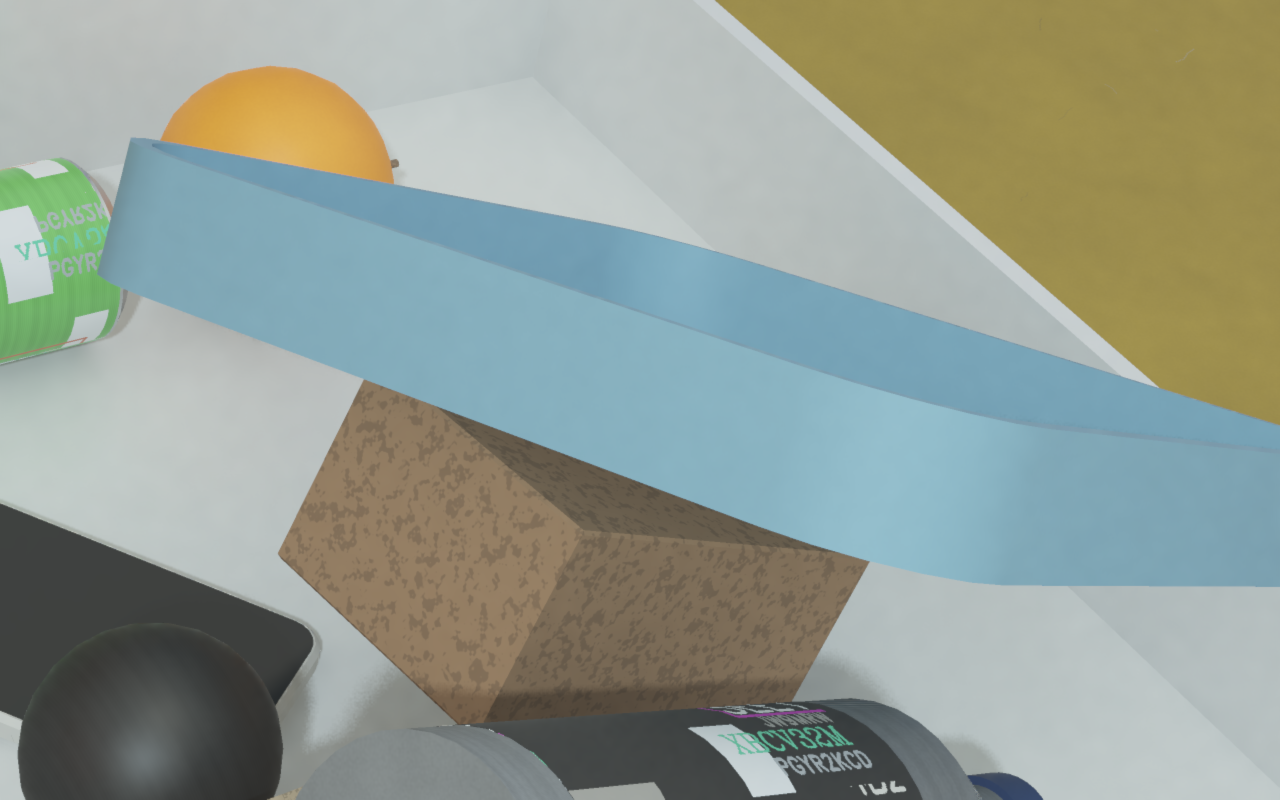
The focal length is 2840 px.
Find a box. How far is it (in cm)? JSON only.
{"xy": [551, 574], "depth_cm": 59.5}
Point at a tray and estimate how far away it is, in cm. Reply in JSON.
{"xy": [711, 387], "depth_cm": 53.8}
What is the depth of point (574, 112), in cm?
97.2
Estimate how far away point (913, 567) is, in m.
0.527
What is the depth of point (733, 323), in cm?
82.2
